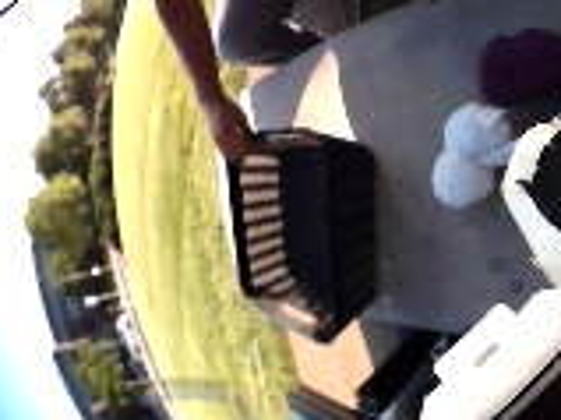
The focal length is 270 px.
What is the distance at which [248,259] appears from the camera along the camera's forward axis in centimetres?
61.0

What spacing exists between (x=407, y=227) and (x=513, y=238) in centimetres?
17.6

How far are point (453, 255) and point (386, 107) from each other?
0.278 meters

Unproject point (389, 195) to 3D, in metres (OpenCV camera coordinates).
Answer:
(0.186, -0.026, 0.438)

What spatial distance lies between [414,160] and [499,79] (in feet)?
0.616

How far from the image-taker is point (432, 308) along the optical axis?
404 millimetres

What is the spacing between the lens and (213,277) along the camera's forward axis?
2568mm

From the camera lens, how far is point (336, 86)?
0.506m

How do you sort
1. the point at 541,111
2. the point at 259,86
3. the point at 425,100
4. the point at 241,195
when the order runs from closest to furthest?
the point at 541,111 < the point at 425,100 < the point at 241,195 < the point at 259,86

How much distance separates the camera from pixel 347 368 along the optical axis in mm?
1391

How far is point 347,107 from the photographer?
0.490 m

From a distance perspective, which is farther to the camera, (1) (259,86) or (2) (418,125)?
(1) (259,86)

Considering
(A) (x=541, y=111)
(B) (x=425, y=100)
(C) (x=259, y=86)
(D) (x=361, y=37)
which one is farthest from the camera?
(C) (x=259, y=86)

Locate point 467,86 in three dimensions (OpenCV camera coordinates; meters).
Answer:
(0.257, -0.189, 0.306)

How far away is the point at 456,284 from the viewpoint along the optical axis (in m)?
0.360

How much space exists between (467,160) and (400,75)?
0.703 feet

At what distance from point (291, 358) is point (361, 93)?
1.883 metres

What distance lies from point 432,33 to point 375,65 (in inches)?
4.57

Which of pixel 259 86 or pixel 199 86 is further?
pixel 259 86

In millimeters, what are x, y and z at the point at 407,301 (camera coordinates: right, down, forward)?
(227, 174, 443)

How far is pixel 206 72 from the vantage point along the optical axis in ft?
1.518

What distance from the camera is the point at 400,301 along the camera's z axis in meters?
0.455

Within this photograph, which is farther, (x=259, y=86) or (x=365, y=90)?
(x=259, y=86)
